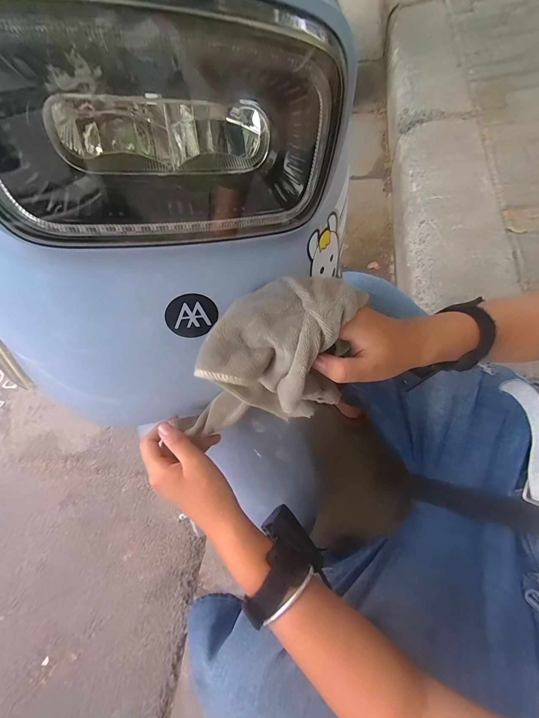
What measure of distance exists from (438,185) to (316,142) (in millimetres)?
941

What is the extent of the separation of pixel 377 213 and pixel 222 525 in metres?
1.186

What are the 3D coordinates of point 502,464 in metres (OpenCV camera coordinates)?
(0.307, 0.139, 0.386)

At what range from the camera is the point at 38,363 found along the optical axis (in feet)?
1.007

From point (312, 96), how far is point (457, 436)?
434mm

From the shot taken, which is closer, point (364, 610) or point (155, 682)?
point (364, 610)

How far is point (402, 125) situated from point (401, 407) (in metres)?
1.136

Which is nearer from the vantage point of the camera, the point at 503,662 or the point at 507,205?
the point at 503,662

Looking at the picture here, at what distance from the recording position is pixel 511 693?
0.983 ft

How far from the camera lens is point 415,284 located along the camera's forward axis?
784mm

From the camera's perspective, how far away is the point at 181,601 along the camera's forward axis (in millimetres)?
714

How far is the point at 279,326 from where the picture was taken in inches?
8.48

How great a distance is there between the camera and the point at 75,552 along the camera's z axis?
78.0cm

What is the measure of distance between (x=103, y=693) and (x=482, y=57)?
2.237 metres

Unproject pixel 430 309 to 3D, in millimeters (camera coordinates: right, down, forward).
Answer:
(399, -123, 725)

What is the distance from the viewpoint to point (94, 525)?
798 mm

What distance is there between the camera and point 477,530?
1.161 ft

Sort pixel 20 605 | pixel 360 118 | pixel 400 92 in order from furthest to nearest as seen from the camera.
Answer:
pixel 360 118 → pixel 400 92 → pixel 20 605

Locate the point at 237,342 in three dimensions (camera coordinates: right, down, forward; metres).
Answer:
(-0.025, -0.013, 0.231)

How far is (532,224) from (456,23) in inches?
43.39

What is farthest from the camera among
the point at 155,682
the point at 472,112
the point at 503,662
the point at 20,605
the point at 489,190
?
the point at 472,112

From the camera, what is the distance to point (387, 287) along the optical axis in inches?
17.88

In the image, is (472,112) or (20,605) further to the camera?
(472,112)
